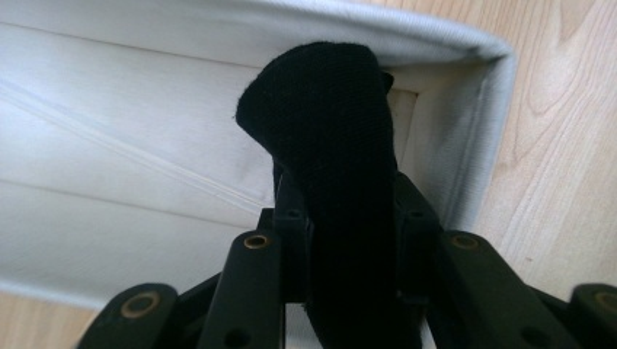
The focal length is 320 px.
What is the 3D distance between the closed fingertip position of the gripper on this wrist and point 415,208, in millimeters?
37

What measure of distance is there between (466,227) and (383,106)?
37 mm

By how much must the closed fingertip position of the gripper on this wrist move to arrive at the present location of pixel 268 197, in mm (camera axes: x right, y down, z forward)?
(-34, 6, 75)

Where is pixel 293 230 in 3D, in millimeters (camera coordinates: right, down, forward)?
(-4, 14, 78)

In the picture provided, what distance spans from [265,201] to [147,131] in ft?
0.270

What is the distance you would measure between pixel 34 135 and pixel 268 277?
0.216 meters

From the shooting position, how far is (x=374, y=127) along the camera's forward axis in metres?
0.083

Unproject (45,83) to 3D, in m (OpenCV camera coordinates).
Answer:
(-0.160, -0.056, 0.191)

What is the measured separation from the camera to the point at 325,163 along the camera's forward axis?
0.273ft

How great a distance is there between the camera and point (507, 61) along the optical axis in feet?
0.271

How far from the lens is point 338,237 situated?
0.086m

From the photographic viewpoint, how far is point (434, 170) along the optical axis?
4.06 inches

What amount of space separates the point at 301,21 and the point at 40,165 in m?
0.208

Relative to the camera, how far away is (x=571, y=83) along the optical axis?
178 mm

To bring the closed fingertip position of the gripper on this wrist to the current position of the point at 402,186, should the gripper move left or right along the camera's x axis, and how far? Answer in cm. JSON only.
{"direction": "right", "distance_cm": 1.8}

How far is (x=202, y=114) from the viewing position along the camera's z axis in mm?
185

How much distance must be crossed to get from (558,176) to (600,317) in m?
0.164

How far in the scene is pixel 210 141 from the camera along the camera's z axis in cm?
18.7

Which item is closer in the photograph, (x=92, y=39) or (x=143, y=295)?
(x=143, y=295)

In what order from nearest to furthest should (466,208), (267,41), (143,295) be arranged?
1. (143,295)
2. (466,208)
3. (267,41)

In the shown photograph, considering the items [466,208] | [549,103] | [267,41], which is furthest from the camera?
[549,103]

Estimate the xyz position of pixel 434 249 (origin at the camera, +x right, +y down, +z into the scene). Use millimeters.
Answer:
(31, 18, 77)

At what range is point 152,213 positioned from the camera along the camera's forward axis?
195 millimetres

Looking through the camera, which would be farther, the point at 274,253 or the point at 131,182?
the point at 131,182

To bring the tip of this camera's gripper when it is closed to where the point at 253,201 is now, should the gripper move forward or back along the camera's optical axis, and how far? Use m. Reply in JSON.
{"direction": "forward", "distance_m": 0.076}

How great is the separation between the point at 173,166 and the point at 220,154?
3.0 cm

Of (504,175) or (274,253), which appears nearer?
(274,253)
